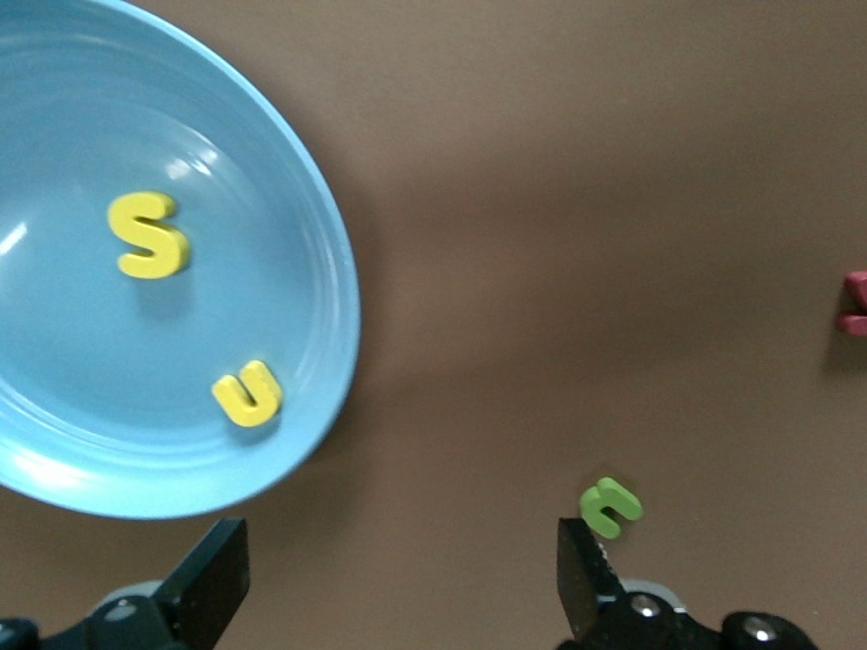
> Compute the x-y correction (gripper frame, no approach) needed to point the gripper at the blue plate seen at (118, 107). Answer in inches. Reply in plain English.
The sideways and vertical offset from the gripper's axis to the blue plate seen at (118, 107) is 4.0 in to the left and 5.4 in up.
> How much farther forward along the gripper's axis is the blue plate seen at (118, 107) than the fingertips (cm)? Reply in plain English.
To be level with the blue plate seen at (118, 107), the gripper must still advance 2.8 cm.
